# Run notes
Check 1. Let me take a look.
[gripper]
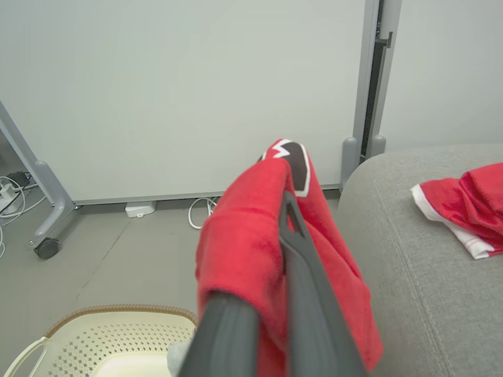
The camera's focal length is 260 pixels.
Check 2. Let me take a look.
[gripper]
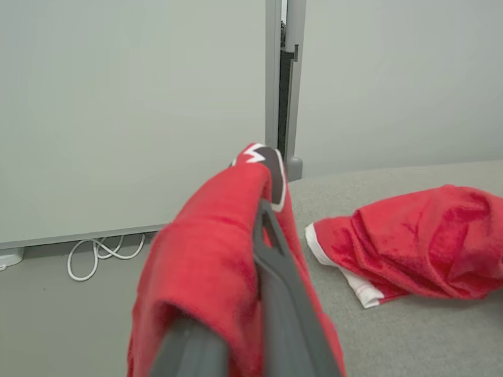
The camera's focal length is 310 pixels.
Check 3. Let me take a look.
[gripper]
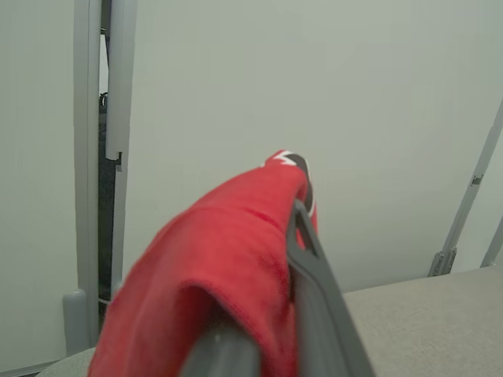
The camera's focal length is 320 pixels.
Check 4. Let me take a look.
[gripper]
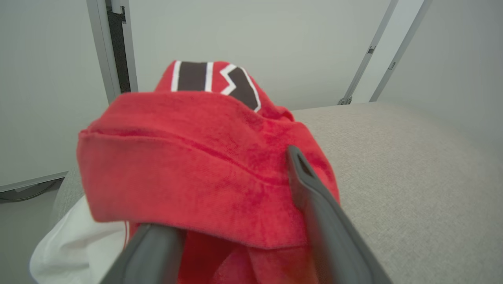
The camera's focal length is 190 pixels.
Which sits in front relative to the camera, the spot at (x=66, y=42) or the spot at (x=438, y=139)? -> spot at (x=66, y=42)
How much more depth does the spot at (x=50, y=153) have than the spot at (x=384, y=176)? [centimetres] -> 18.4
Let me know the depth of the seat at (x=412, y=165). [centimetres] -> 33.5
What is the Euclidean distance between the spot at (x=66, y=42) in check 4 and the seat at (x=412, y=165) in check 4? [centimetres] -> 72.2
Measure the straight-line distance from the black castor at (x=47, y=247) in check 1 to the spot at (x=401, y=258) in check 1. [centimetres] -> 96.9
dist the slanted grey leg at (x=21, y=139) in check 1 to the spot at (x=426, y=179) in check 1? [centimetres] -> 104.3
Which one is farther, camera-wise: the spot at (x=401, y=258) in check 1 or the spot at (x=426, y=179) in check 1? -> spot at (x=426, y=179) in check 1
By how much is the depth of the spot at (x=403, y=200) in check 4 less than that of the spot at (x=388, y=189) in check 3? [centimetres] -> 57.4
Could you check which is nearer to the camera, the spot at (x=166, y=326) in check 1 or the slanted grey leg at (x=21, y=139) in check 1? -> spot at (x=166, y=326) in check 1
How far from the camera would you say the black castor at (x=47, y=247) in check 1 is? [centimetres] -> 81.8
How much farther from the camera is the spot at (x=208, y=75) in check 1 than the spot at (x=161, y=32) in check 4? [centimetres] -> 17.4
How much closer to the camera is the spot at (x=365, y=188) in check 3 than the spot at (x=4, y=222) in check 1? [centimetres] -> 23.1
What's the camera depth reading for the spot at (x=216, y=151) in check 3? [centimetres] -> 59.9
